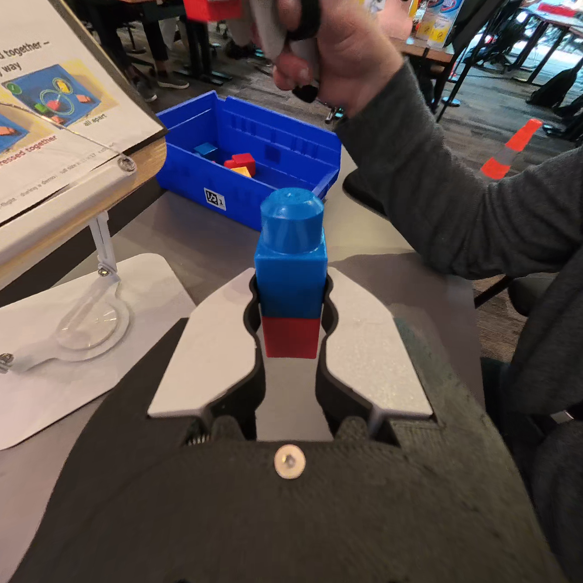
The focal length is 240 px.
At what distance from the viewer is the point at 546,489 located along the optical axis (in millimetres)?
238

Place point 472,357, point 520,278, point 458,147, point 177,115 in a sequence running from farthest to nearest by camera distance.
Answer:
point 458,147 → point 177,115 → point 520,278 → point 472,357

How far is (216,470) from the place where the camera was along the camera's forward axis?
48mm

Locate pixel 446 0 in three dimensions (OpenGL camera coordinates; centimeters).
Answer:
(71.0, 133.4, -112.3)

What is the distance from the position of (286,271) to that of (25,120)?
224 mm

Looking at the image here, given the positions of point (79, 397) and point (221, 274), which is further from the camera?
point (221, 274)

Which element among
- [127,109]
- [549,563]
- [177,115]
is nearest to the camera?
[549,563]

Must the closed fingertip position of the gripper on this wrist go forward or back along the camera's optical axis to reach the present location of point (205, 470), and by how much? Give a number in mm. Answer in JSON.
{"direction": "back", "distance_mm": 95}

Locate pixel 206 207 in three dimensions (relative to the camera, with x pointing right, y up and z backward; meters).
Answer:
(-0.154, 0.152, -0.444)

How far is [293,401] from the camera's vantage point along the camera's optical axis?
10.97 inches

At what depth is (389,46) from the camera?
0.802ft

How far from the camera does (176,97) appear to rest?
2.343 metres

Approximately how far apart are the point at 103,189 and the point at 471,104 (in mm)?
4670

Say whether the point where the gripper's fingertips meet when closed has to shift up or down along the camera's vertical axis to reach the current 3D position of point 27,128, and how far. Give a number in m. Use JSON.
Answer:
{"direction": "up", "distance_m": 0.103}

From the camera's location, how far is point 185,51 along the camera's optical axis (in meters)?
3.039

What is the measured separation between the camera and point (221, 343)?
0.266 ft

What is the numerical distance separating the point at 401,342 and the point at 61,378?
34.4cm

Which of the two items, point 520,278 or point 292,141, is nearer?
point 520,278

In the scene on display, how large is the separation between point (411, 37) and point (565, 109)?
3.858m

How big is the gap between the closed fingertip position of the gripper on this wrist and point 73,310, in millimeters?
309

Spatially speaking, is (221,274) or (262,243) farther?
(221,274)

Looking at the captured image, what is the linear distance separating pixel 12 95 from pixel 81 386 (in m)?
0.255

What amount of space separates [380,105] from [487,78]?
602.7cm

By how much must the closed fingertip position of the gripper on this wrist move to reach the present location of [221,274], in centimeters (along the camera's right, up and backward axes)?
(-10.4, 1.4, -22.3)

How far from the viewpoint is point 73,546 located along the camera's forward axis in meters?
0.039

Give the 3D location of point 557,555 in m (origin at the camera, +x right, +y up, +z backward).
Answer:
(0.242, -0.240, -0.222)

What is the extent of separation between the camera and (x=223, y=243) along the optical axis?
40.2 cm
